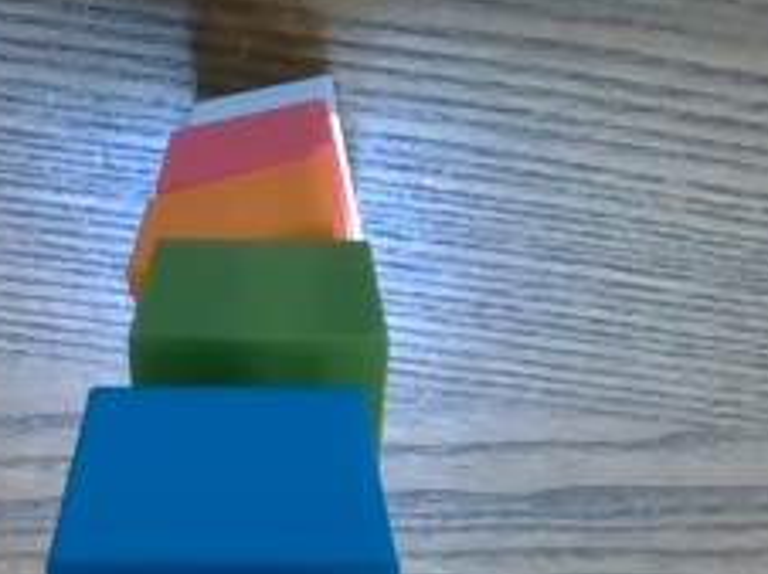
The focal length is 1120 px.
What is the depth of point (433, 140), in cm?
20.5
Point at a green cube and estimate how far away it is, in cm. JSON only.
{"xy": [304, 293], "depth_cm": 11.4}
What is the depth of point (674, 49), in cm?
19.6
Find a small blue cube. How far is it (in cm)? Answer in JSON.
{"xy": [219, 551], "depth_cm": 8.1}
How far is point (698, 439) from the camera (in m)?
0.230
